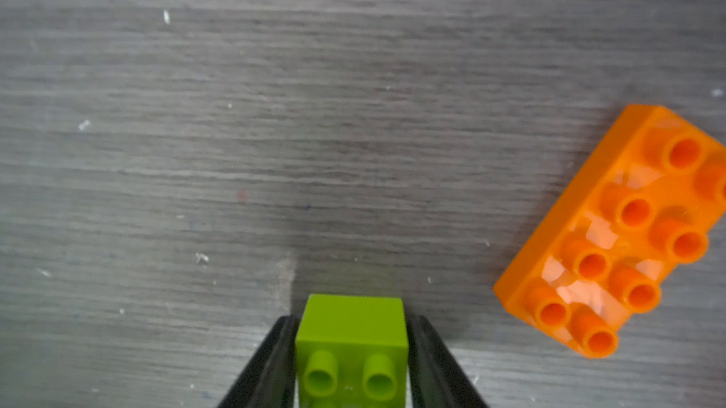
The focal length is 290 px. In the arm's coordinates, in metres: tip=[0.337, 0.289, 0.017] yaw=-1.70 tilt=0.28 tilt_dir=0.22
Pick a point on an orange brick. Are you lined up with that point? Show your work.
Orange brick: at (627, 232)
Where the gripper would land: (364, 329)
Gap right in the image ≈ 0.072 m
Gap up in the image ≈ 0.038 m
Image right, in the arm's axes = (cos(yaw), sin(yaw)) = (cos(-1.70), sin(-1.70)) = (-0.129, -0.992)
Image up, in the arm's axes = (-sin(yaw), cos(yaw)) = (0.992, -0.129)
Move = gap right * image right + gap up * image up = 0.072 * (-0.129, -0.992) + 0.038 * (0.992, -0.129) = (0.028, -0.076) m
Target = tip + move = (0.337, 0.289) + (0.028, -0.076) = (0.365, 0.213) m
Distance to move = sqrt(0.028^2 + (-0.076)^2) = 0.081 m
Lined up (within 0.02 m)? 0.081 >= 0.02, so no
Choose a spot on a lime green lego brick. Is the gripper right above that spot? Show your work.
Lime green lego brick: at (352, 334)
Where the gripper would land: (364, 329)
Gap right in the image ≈ -0.002 m
Gap up in the image ≈ 0.009 m
Image right, in the arm's axes = (cos(yaw), sin(yaw)) = (cos(-1.70), sin(-1.70)) = (-0.129, -0.992)
Image up, in the arm's axes = (-sin(yaw), cos(yaw)) = (0.992, -0.129)
Move = gap right * image right + gap up * image up = -0.002 * (-0.129, -0.992) + 0.009 * (0.992, -0.129) = (0.009, 0.001) m
Target = tip + move = (0.337, 0.289) + (0.009, 0.001) = (0.346, 0.290) m
Distance to move = sqrt(0.009^2 + 0.001^2) = 0.009 m
Lined up (within 0.02 m)? 0.009 < 0.02, so yes
